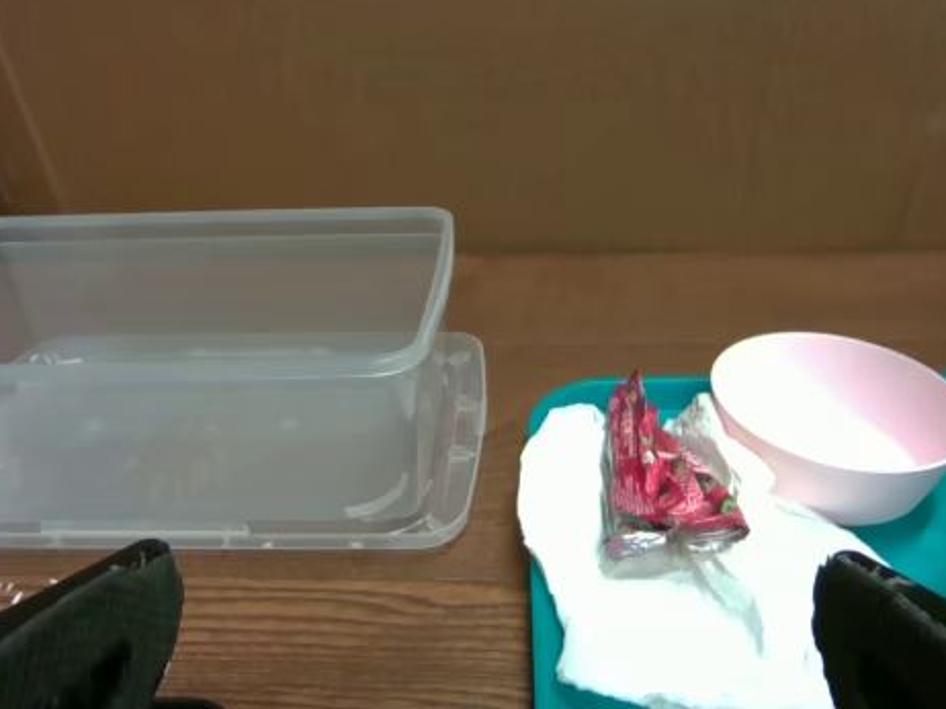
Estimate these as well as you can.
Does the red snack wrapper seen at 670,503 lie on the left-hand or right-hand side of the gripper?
right
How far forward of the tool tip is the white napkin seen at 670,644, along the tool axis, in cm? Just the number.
10.5
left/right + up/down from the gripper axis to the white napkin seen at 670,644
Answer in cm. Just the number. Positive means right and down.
[6.5, 14.2]
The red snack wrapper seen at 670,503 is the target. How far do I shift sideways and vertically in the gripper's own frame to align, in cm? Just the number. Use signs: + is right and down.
[7.7, 12.6]
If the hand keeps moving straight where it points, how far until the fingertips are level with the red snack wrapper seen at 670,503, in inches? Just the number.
6.6
